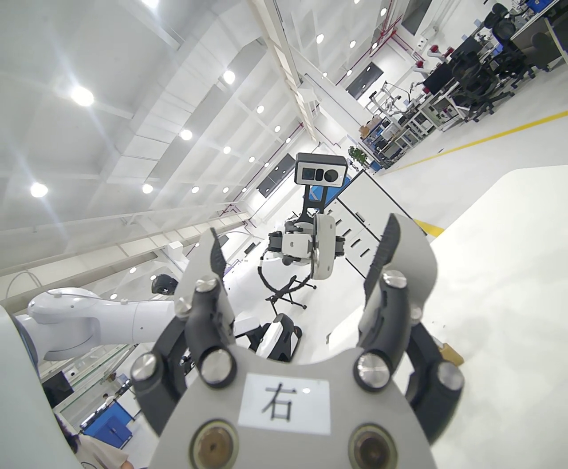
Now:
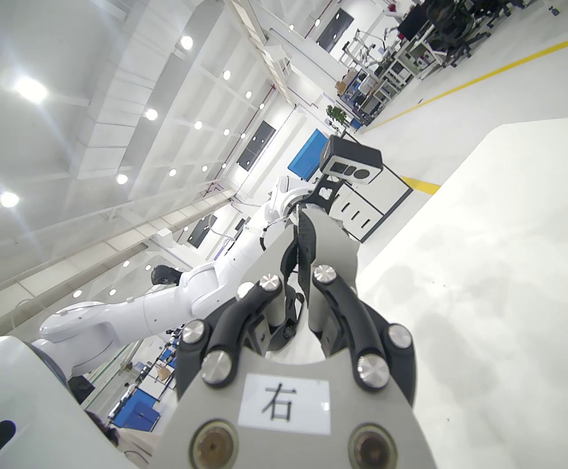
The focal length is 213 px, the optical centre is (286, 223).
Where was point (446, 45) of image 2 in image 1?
[469, 101]
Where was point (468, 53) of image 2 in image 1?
[491, 110]
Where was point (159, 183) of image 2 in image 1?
[181, 197]
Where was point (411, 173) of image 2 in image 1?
[426, 218]
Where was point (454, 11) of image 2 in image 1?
[479, 70]
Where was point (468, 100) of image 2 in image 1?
[489, 154]
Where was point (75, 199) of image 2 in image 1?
[100, 200]
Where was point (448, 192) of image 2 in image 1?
[453, 232]
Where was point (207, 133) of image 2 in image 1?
[233, 158]
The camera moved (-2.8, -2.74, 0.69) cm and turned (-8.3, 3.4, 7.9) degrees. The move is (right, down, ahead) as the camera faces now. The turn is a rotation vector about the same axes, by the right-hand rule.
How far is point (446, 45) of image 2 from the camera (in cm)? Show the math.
Same point in image 1: (469, 101)
Lens distortion: too large to triangulate
Depth by eye: about 323.9 cm
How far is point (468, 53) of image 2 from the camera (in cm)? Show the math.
Same point in image 1: (491, 110)
Lens distortion: too large to triangulate
Depth by eye: about 292.7 cm
